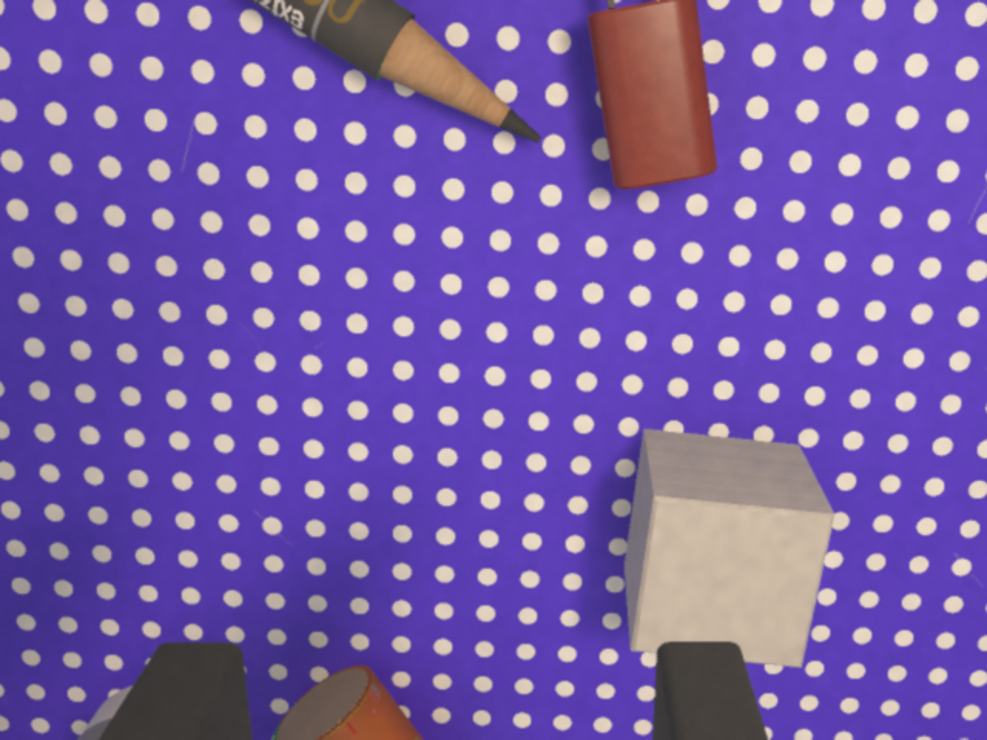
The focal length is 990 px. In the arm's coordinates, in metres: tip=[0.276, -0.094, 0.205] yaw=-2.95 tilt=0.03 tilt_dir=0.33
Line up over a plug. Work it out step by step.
Plug: pixel (653, 93)
Spot straight below the gripper: (531, 297)
Offset right in the picture ≈ 0.029 m
Offset up in the picture ≈ 0.054 m
Picture right, in the arm's axes = (cos(yaw), sin(yaw)) = (cos(-2.95), sin(-2.95)) = (-0.982, -0.190)
Picture up, in the arm's axes = (-sin(yaw), cos(yaw)) = (0.190, -0.982)
Move = offset right × picture right + offset up × picture up = 0.029 × (-0.982, -0.190) + 0.054 × (0.190, -0.982) = (-0.018, -0.059) m
Goal = tip + move = (0.276, -0.094) + (-0.018, -0.059) = (0.258, -0.153) m
Length of the move = √((-0.018)² + (-0.059)²) = 0.062 m
Lined up before the move (within 0.02 m)? 0.062 ≥ 0.02, so no
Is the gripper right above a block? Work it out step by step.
Block: pixel (725, 544)
Spot straight below the gripper: (531, 297)
Offset right in the picture ≈ 0.048 m
Offset up in the picture ≈ -0.048 m
Picture right, in the arm's axes = (cos(yaw), sin(yaw)) = (cos(-2.95), sin(-2.95)) = (-0.982, -0.190)
Picture up, in the arm's axes = (-sin(yaw), cos(yaw)) = (0.190, -0.982)
Move = offset right × picture right + offset up × picture up = 0.048 × (-0.982, -0.190) + (-0.048) × (0.190, -0.982) = (-0.056, 0.038) m
Goal = tip + move = (0.276, -0.094) + (-0.056, 0.038) = (0.220, -0.056) m
Length of the move = √((-0.056)² + 0.038²) = 0.068 m
Lined up (within 0.02 m)? 0.068 ≥ 0.02, so no
